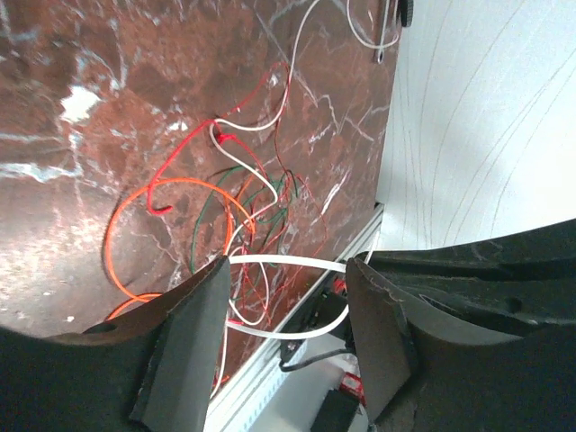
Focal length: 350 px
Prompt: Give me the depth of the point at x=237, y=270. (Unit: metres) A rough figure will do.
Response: 0.34 metres

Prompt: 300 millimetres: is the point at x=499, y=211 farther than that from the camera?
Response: yes

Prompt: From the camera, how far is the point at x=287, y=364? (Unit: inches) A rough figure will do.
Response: 21 inches

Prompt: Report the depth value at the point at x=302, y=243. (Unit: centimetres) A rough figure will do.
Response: 46 centimetres

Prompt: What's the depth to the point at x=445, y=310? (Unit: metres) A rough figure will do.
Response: 0.20 metres

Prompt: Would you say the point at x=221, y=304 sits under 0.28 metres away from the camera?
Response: yes

